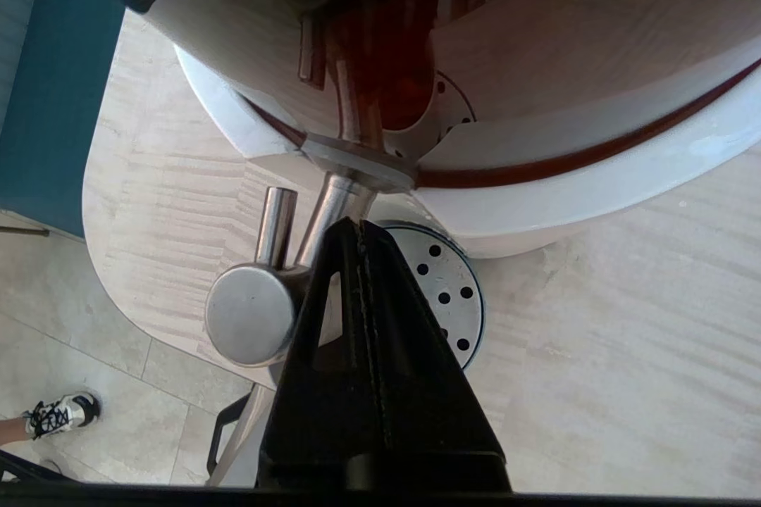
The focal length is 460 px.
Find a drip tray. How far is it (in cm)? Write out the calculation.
Location: (449, 281)
Endpoints: (409, 221), (481, 341)
Span in pixels = sqrt((481 - 409)**2 + (341 - 221)**2) = 140 px
Real span ~ 8.7 cm
Depth = focal length * real span / span in pixels = 460 * 8.7 / 140 = 28.6 cm
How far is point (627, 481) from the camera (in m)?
0.29
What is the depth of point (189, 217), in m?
0.41
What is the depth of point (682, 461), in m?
0.28
